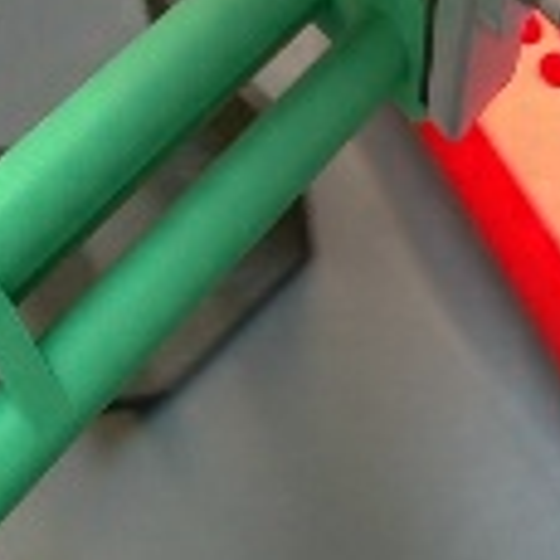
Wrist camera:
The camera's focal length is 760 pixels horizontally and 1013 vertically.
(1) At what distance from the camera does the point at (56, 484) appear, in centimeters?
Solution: 31.0
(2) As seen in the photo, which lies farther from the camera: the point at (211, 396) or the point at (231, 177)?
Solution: point at (211, 396)
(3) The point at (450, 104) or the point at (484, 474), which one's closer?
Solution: point at (450, 104)
